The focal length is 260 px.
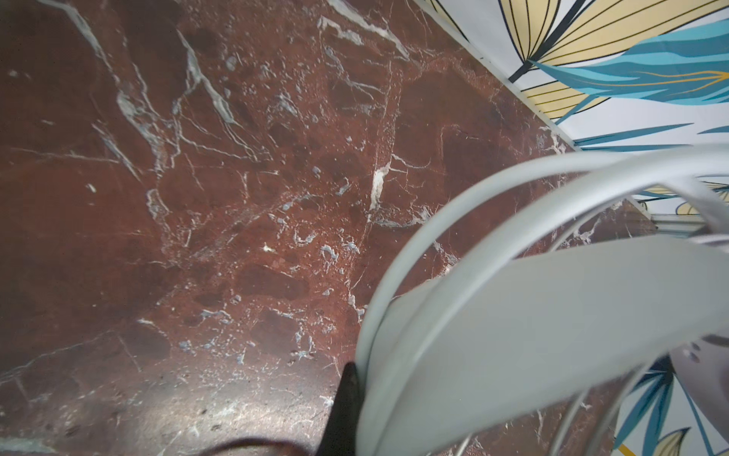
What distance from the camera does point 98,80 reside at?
0.475 ft

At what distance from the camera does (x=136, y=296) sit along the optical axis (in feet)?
0.52

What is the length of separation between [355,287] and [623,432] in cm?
70.5

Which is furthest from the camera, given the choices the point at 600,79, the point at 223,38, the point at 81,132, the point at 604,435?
the point at 604,435

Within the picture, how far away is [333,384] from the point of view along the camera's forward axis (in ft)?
0.73

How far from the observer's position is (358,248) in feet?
0.74

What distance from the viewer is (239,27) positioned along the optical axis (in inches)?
6.83

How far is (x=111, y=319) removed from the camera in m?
0.15

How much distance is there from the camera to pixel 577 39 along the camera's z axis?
0.26 meters

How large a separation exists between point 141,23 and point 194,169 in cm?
8.2

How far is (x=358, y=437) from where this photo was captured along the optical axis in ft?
0.20

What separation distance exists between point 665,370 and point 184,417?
0.80 meters

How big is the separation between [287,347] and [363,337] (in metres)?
0.14

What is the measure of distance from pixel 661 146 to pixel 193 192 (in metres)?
0.57

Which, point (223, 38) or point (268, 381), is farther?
point (268, 381)

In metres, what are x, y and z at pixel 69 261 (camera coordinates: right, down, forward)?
(-0.167, 0.018, 0.145)

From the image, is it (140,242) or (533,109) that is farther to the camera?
(533,109)

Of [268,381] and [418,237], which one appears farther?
[268,381]

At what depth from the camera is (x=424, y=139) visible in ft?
0.82

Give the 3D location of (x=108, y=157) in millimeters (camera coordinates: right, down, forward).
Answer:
(-149, -38, 149)

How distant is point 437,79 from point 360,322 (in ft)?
0.75

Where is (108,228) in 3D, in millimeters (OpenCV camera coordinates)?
(-151, 0, 151)

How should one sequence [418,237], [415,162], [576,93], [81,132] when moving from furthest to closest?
[576,93]
[415,162]
[81,132]
[418,237]
